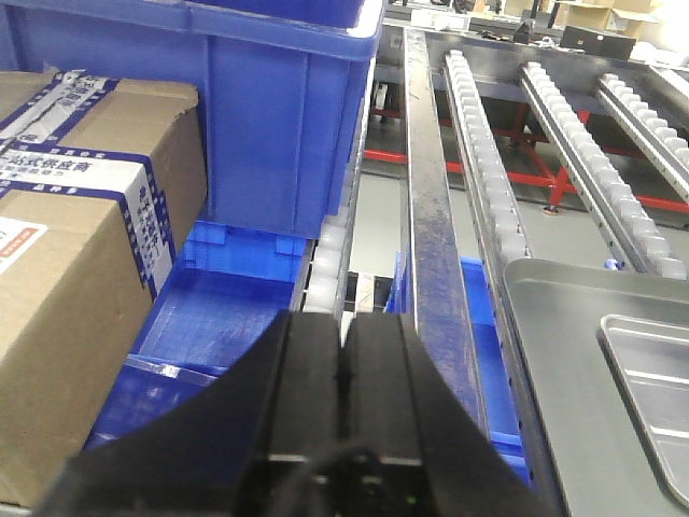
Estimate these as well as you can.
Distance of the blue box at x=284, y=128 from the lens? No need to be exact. That's 37 cm.
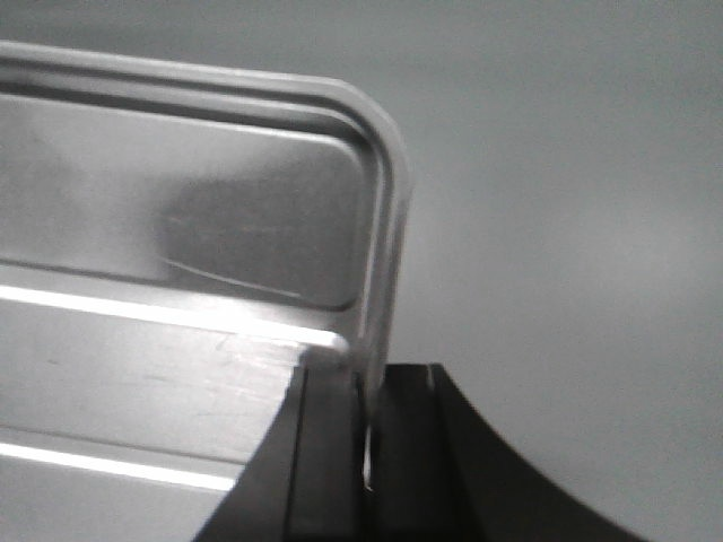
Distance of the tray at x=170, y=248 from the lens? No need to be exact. That's 13 cm.
